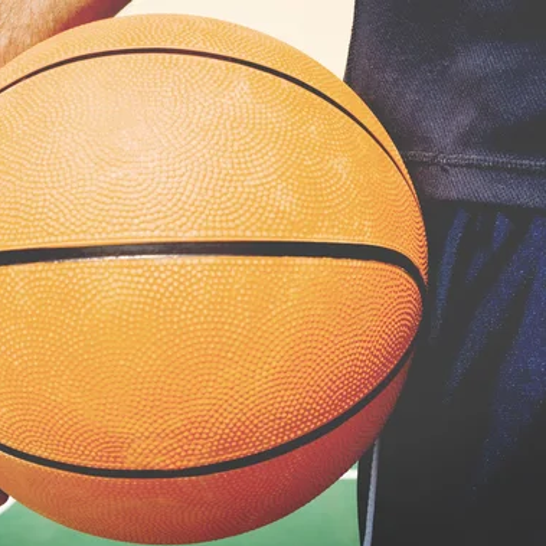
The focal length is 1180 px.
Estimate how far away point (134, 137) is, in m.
0.534
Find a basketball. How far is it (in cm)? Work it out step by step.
Location: (162, 280)
Edge pixels: (144, 539), (183, 16)
Size in the image = sqrt((183 - 144)^2 + (539 - 16)^2) = 524 px
True size: about 24.0 cm
Depth = focal length * true size / size in the image = 1180 * 24.0 / 524 = 54.0 cm
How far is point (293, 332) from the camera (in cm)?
52.2
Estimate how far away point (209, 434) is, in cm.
53.0
